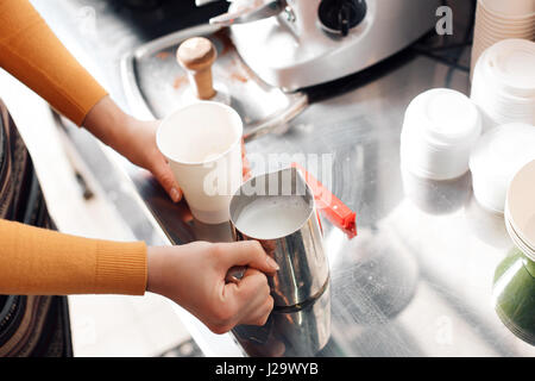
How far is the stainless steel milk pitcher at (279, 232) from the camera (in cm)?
75.9
